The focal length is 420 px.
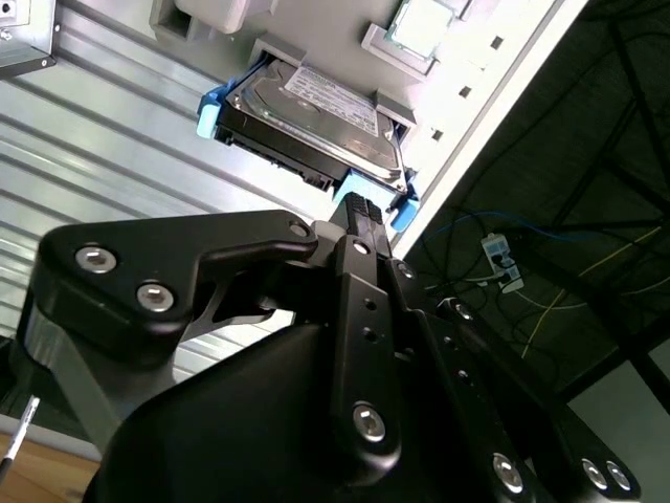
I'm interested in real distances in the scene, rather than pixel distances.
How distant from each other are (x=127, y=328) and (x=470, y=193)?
1.295 meters

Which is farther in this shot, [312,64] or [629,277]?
[629,277]

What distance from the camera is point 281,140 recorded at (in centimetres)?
20.1

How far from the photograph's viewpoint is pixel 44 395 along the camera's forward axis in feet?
0.269

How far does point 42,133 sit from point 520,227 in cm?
127.6

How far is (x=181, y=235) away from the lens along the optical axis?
89 mm

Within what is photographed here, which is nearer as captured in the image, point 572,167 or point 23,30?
point 23,30

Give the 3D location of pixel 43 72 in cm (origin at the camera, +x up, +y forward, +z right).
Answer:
(14.6, 33.9, -24.0)

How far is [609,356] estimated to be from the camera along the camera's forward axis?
1.566 metres

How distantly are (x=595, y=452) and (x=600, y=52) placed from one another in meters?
1.250

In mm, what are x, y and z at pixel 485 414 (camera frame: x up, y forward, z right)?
(-31, 78, 29)

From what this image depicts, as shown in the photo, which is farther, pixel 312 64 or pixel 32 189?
pixel 32 189

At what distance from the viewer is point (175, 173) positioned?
0.383m

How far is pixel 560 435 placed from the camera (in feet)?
0.286

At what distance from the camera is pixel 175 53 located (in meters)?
0.325

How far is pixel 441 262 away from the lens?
55.46 inches

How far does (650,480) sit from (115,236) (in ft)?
6.001

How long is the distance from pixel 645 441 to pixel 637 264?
60.7cm

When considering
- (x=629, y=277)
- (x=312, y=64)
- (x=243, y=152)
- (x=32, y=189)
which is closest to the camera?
(x=312, y=64)

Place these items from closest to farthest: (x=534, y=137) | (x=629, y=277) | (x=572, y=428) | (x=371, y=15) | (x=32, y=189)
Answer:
1. (x=572, y=428)
2. (x=371, y=15)
3. (x=32, y=189)
4. (x=534, y=137)
5. (x=629, y=277)

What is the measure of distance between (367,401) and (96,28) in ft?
1.215

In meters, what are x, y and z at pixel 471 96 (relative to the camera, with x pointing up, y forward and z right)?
(0.123, 0.332, 0.111)

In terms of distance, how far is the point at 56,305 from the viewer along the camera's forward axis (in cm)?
6.9
